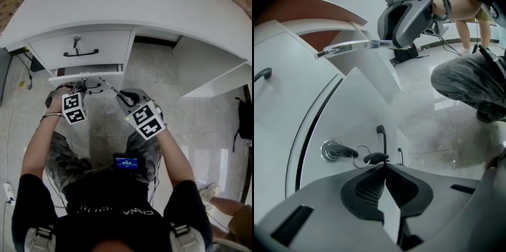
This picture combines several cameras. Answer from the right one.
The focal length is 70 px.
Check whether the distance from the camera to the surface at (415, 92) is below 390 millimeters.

no

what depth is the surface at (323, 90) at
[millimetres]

112

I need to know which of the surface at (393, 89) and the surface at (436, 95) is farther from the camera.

surface at (393, 89)

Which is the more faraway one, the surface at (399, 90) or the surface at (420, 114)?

surface at (399, 90)

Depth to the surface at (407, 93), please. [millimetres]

655

